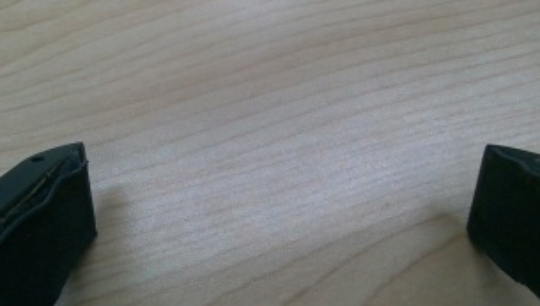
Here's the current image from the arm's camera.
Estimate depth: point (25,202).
6.2 centimetres.

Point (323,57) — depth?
12.0 centimetres.

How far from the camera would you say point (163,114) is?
10.8 centimetres.

